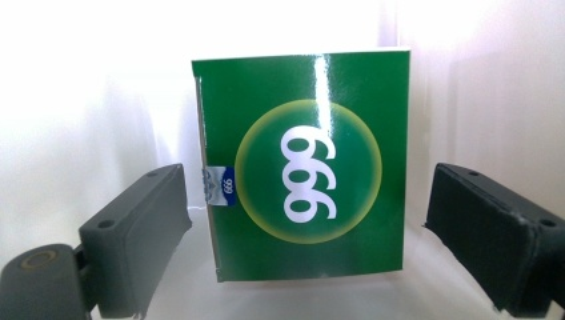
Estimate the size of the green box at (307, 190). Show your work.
Physical span ~ 8.0 cm
Endpoints: (300, 55), (312, 276)
Apparent span = sqrt((312 - 300)**2 + (276 - 55)**2) = 221 px
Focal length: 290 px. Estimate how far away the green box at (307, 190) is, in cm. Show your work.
Distance from the camera = focal length * physical span / apparent span = 290 * 8.0 / 221 = 10.5 cm
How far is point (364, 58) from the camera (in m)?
0.093
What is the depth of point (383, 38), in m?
0.167
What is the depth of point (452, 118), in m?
0.177
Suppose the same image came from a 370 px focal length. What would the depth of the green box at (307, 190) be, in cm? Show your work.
Distance from the camera = focal length * physical span / apparent span = 370 * 8.0 / 221 = 13.4 cm
